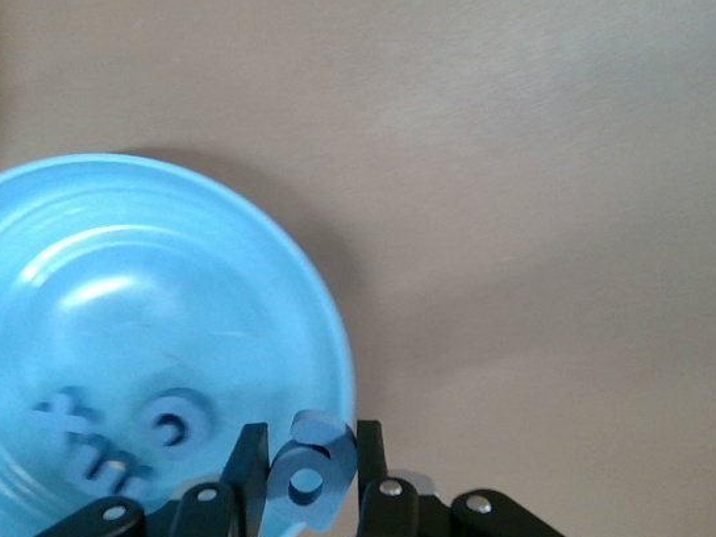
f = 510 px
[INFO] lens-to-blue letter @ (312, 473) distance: 15 centimetres
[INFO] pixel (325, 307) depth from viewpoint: 20 centimetres
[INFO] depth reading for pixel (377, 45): 21 centimetres
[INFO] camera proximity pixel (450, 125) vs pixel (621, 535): pixel (450, 125)
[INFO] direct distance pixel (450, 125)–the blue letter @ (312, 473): 15 centimetres
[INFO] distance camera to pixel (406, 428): 25 centimetres
